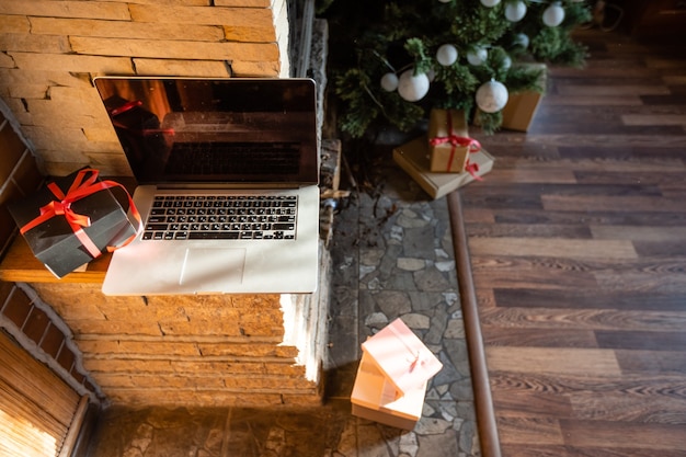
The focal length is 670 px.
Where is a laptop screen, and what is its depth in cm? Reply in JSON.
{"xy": [215, 129], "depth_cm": 120.0}
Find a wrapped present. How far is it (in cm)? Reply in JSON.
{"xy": [76, 220], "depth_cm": 112.1}
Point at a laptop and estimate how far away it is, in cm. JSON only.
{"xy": [217, 184], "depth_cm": 127.9}
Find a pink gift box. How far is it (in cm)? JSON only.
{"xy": [402, 356], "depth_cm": 149.5}
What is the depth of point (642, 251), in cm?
195.3
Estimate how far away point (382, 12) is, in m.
2.00
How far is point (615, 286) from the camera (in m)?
1.87
